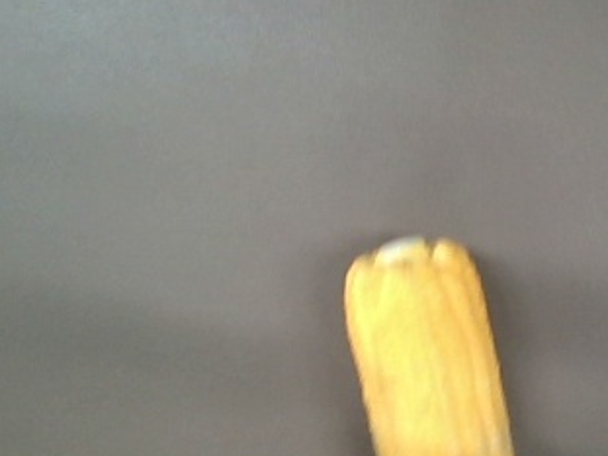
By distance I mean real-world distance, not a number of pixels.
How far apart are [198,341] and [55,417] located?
71 millimetres

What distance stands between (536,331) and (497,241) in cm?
4.0

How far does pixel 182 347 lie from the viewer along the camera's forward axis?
0.32 metres

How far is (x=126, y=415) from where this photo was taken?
0.33m

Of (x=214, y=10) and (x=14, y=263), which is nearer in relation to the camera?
(x=214, y=10)

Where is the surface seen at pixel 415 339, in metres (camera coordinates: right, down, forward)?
(0.038, 0.038, 0.256)

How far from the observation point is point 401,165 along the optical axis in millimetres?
295

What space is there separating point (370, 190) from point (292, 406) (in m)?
0.09

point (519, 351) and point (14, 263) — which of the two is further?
point (14, 263)

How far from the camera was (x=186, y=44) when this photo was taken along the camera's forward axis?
1.005 ft

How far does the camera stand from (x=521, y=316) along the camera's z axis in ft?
0.96

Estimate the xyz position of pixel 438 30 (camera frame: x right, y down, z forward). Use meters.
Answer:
(0.052, -0.075, 0.287)

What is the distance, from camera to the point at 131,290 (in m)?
0.32

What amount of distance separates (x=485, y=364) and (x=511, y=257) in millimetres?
50

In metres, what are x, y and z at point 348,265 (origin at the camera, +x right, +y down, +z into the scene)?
(0.019, 0.015, 0.303)

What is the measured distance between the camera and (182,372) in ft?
1.05

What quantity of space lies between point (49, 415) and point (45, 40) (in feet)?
0.50

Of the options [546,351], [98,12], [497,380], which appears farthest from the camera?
[98,12]

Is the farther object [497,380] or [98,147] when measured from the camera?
[98,147]

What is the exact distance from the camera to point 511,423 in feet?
0.97

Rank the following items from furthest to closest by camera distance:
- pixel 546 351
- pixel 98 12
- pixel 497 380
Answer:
1. pixel 98 12
2. pixel 546 351
3. pixel 497 380

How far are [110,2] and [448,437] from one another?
0.21 m

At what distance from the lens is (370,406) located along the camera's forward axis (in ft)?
0.89
